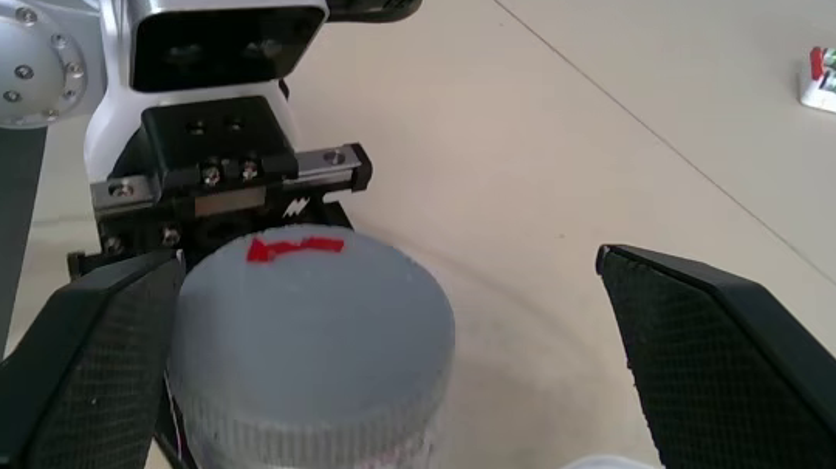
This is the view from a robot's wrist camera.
Input: What width must the gripper clear to close on the ribbed grey lid? In mm, please. Reply in plain English.
Output: Around 43 mm across.
Input: Tell me the distance from the viewpoint to the ribbed grey lid. In mm, please. Reply in plain English.
Output: It's roughly 89 mm from the lens.
